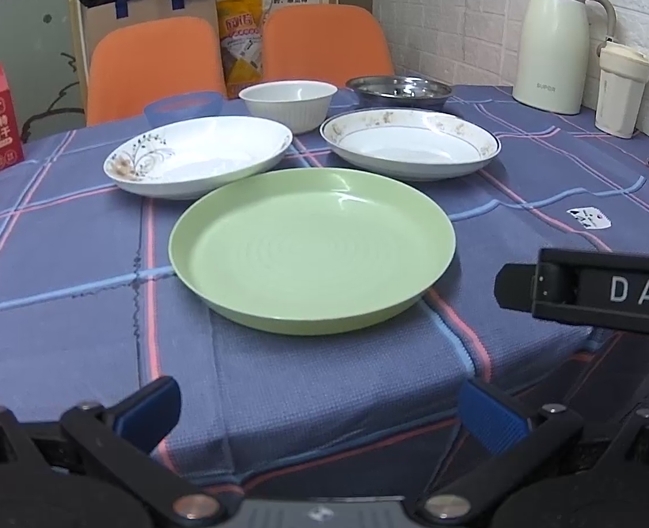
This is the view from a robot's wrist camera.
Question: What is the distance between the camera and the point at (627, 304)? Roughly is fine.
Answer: 0.08m

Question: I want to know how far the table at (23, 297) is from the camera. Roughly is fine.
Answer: 0.24m

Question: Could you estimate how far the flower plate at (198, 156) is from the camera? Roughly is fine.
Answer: 0.43m

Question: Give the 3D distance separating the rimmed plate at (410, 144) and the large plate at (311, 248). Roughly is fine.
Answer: 0.22m

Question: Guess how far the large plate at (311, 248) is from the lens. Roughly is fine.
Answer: 0.28m

